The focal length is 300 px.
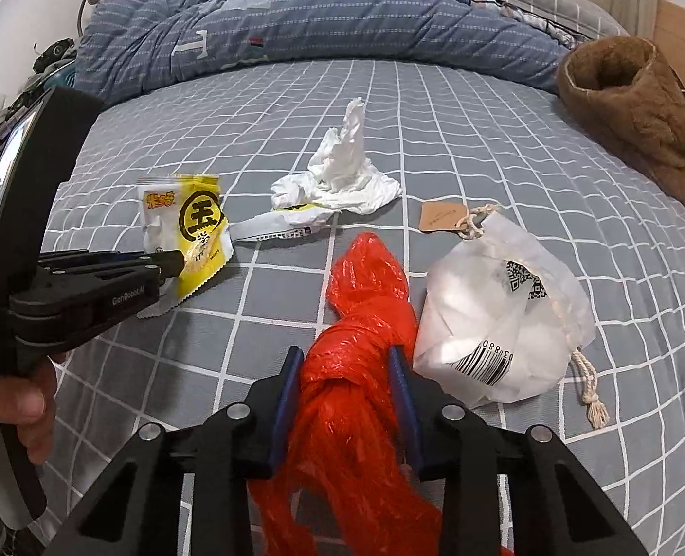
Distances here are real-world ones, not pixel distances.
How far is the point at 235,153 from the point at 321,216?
0.570 ft

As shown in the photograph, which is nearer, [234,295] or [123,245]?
[234,295]

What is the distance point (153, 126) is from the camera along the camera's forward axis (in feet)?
1.381

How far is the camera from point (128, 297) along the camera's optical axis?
0.104 m

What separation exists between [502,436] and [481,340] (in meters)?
0.051

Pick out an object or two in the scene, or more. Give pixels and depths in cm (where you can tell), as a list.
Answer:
- crumpled white tissue (341, 175): 20.8 cm
- red plastic bag (365, 306): 13.2 cm
- white drawstring pouch (496, 325): 11.2 cm
- grey checked bedsheet (560, 170): 26.2 cm
- brown fleece garment (647, 112)
- blue quilt (293, 19)

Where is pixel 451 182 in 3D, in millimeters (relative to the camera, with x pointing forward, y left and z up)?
(235, -92, 82)

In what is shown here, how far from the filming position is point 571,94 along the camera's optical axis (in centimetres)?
33.6

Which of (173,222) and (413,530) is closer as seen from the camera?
(413,530)

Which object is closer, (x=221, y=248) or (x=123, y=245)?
(x=221, y=248)

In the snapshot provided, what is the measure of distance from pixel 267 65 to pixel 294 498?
834 mm

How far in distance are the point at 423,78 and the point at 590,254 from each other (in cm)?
48.8

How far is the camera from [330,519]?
97mm

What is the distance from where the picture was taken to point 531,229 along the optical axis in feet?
0.651

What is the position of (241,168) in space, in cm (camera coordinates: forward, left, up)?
(26.9, 10.0, 10.7)

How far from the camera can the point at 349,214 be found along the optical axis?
0.696 ft

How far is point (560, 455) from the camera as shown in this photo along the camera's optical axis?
49 millimetres

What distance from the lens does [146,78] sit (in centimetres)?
59.1
